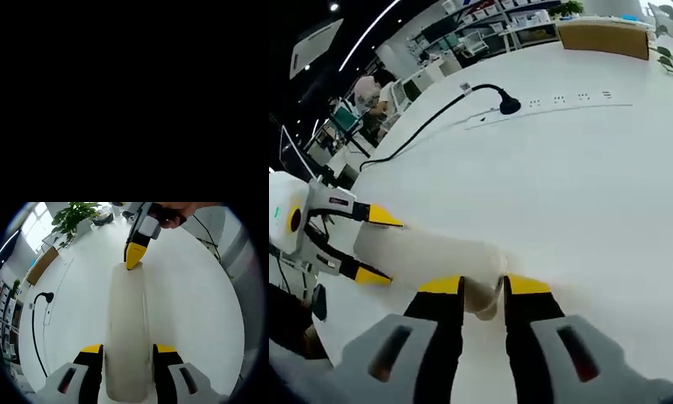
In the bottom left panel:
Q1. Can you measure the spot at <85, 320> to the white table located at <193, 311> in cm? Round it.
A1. 22

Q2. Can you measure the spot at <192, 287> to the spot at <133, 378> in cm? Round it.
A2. 20

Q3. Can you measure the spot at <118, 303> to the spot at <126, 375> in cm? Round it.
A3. 11

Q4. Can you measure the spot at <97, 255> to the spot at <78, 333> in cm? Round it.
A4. 25

